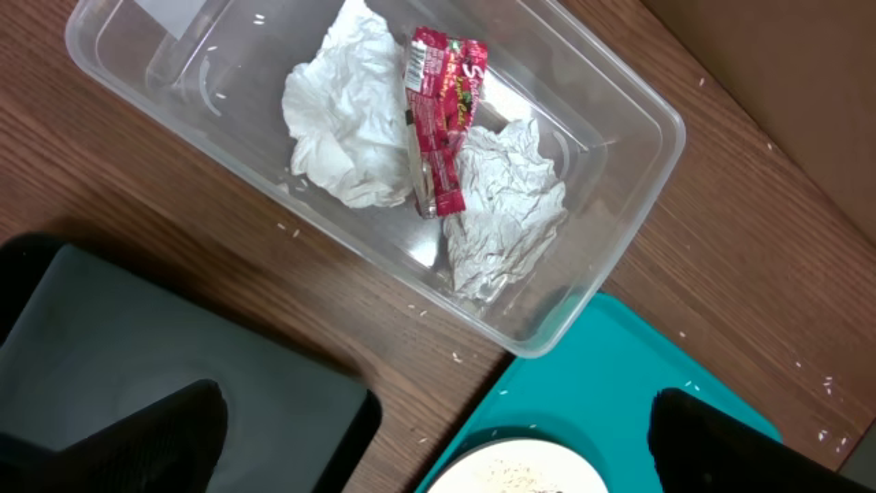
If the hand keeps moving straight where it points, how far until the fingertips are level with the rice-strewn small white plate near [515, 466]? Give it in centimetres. 19.5
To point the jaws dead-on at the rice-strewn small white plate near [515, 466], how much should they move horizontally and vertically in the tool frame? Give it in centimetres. right by 6.7; down by 27.2
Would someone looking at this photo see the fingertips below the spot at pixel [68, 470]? no
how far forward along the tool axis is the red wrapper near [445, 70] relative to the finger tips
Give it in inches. 10.9
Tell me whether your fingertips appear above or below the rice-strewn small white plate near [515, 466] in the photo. above
